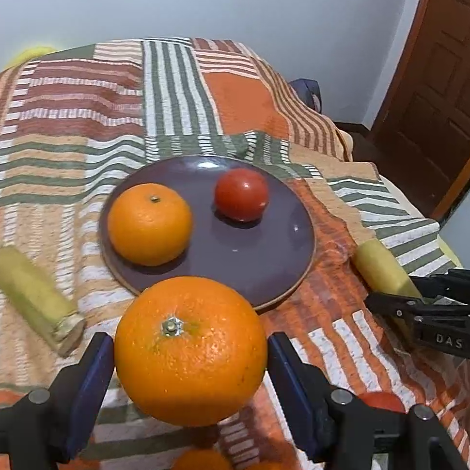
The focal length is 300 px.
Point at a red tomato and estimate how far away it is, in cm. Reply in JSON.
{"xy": [241, 194], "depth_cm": 25.3}
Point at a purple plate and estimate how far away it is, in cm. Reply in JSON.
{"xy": [269, 259], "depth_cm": 24.9}
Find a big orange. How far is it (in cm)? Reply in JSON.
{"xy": [190, 350], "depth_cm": 10.0}
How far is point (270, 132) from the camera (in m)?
0.399
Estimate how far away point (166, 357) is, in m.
0.099
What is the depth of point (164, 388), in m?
0.097
